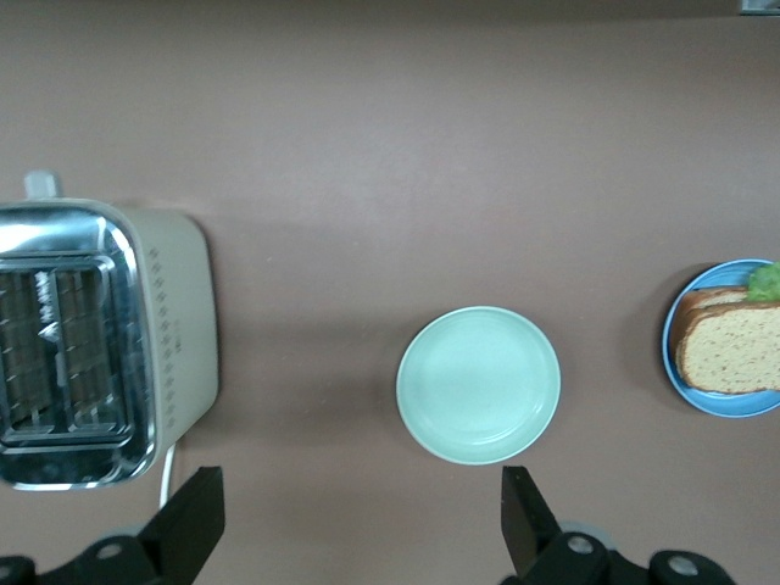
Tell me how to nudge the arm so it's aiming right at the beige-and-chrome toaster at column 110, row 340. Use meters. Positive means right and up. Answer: (-0.230, 0.006)
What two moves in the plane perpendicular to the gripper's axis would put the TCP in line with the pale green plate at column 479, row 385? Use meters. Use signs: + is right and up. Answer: (0.116, -0.085)
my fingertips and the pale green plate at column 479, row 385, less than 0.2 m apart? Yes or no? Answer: no
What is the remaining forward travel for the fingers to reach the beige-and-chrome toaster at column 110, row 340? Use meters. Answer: 0.232
